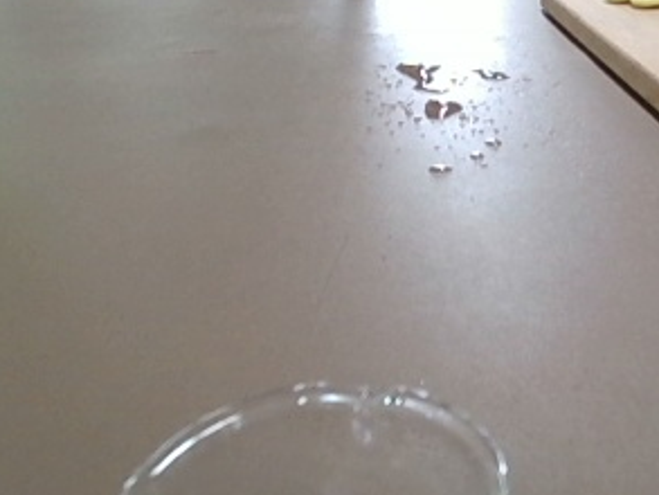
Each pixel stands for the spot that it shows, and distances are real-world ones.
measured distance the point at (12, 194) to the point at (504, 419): 25.0 centimeters
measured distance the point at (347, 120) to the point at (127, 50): 23.7 centimeters
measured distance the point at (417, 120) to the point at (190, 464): 28.9 centimeters
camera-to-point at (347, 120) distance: 44.5 centimeters
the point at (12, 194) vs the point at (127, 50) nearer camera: the point at (12, 194)
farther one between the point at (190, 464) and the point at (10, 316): the point at (10, 316)
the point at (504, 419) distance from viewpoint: 21.3 centimeters
